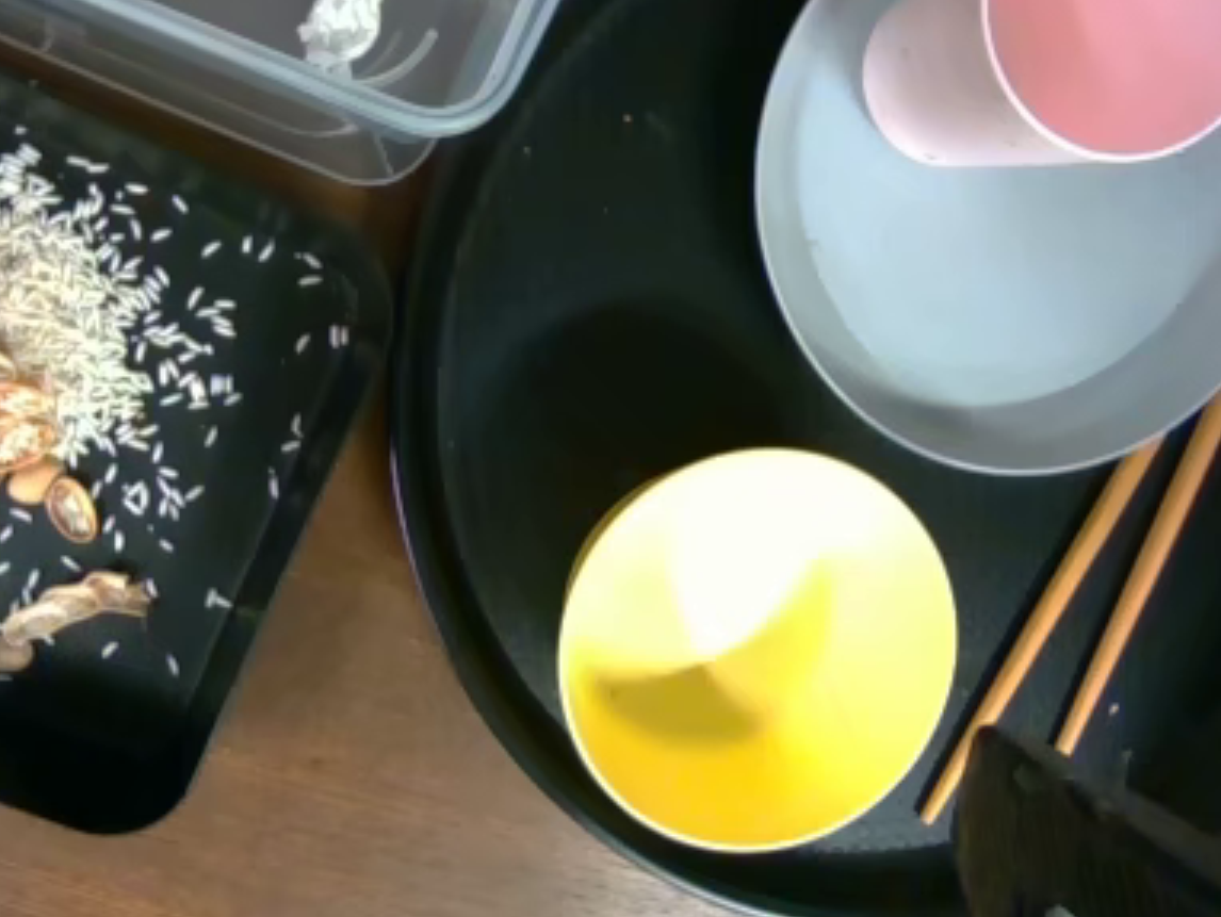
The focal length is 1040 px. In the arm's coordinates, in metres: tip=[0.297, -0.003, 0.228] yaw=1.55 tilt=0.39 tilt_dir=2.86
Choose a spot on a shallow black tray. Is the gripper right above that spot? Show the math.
Shallow black tray: pixel (71, 739)
Where the gripper would land: (386, 470)
Offset right in the picture ~ -0.097 m
Offset up in the picture ~ -0.085 m
Picture right, in the arm's axes = (cos(yaw), sin(yaw)) = (cos(1.55), sin(1.55)) = (0.021, 1.000)
Picture up, in the arm's axes = (-sin(yaw), cos(yaw)) = (-1.000, 0.021)
Move = offset right * picture right + offset up * picture up = -0.097 * (0.021, 1.000) + (-0.085) * (-1.000, 0.021) = (0.083, -0.099) m
New position = tip + move = (0.297, -0.003) + (0.083, -0.099) = (0.380, -0.102) m
Length of the move = sqrt(0.083**2 + (-0.099)**2) = 0.129 m
Lined up (within 0.02 m)? 0.129 >= 0.02, so no
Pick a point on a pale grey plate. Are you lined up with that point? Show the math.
Pale grey plate: pixel (1030, 305)
Where the gripper would land: (386, 470)
Offset right in the picture ~ 0.216 m
Offset up in the picture ~ 0.054 m
Picture right, in the arm's axes = (cos(yaw), sin(yaw)) = (cos(1.55), sin(1.55)) = (0.021, 1.000)
Picture up, in the arm's axes = (-sin(yaw), cos(yaw)) = (-1.000, 0.021)
Move = offset right * picture right + offset up * picture up = 0.216 * (0.021, 1.000) + 0.054 * (-1.000, 0.021) = (-0.049, 0.217) m
New position = tip + move = (0.297, -0.003) + (-0.049, 0.217) = (0.248, 0.214) m
Length of the move = sqrt((-0.049)**2 + 0.217**2) = 0.222 m
Lined up (within 0.02 m)? 0.222 >= 0.02, so no
